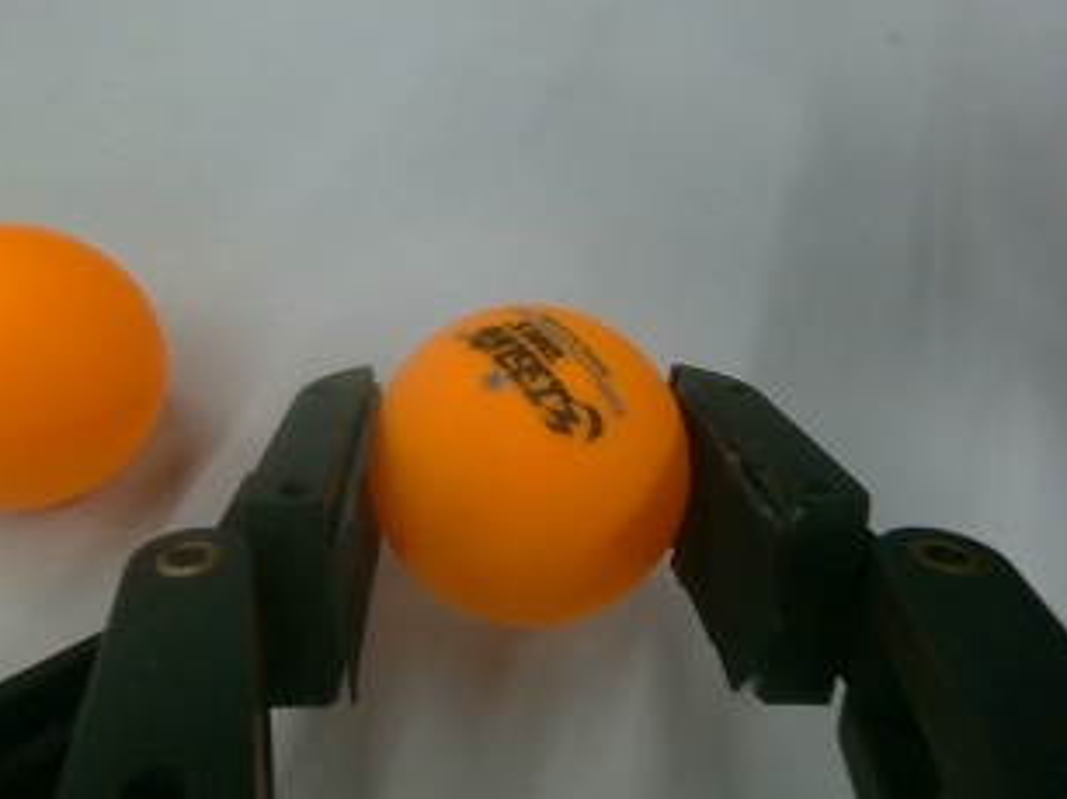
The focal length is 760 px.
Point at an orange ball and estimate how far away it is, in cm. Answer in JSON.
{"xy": [1, 356], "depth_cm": 9.2}
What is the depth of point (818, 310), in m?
0.164
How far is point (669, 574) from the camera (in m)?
0.124
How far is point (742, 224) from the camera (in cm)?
17.5
